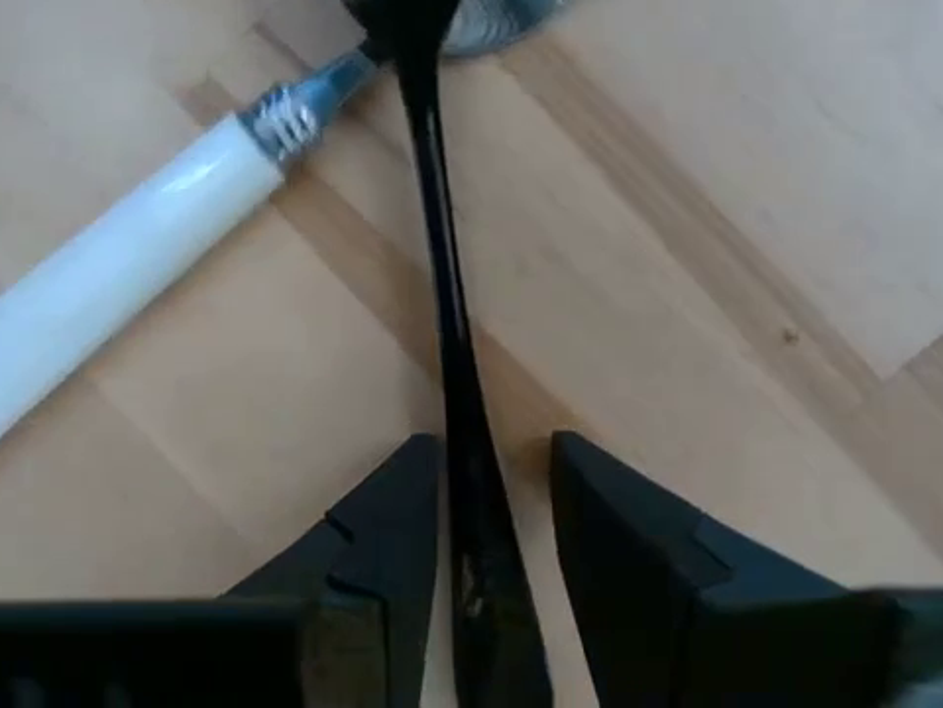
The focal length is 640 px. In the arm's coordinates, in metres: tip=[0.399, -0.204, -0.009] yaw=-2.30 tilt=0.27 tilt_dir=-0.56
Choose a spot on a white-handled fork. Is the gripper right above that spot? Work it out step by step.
White-handled fork: pixel (75, 317)
Where the gripper would land: (500, 462)
Error right in the image ≈ -0.067 m
Error up in the image ≈ 0.025 m
Image right, in the arm's axes = (cos(yaw), sin(yaw)) = (cos(-2.30), sin(-2.30)) = (-0.666, -0.746)
Image up, in the arm's axes = (-sin(yaw), cos(yaw)) = (0.746, -0.666)
Move = error right × image right + error up × image up = -0.067 × (-0.666, -0.746) + 0.025 × (0.746, -0.666) = (0.063, 0.033) m
New position = tip + move = (0.399, -0.204) + (0.063, 0.033) = (0.462, -0.171) m
Distance to move = √(0.063² + 0.033²) = 0.071 m
Lined up (within 0.02 m)? 0.071 ≥ 0.02, so no
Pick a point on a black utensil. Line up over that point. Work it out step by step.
Black utensil: pixel (437, 236)
Where the gripper would land: (500, 462)
Error right in the image ≈ -0.011 m
Error up in the image ≈ 0.037 m
Image right, in the arm's axes = (cos(yaw), sin(yaw)) = (cos(-2.30), sin(-2.30)) = (-0.666, -0.746)
Image up, in the arm's axes = (-sin(yaw), cos(yaw)) = (0.746, -0.666)
Move = error right × image right + error up × image up = -0.011 × (-0.666, -0.746) + 0.037 × (0.746, -0.666) = (0.035, -0.016) m
New position = tip + move = (0.399, -0.204) + (0.035, -0.016) = (0.434, -0.220) m
Distance to move = √(0.035² + (-0.016)²) = 0.038 m
Already lined up (within 0.02 m)? 0.038 ≥ 0.02, so no
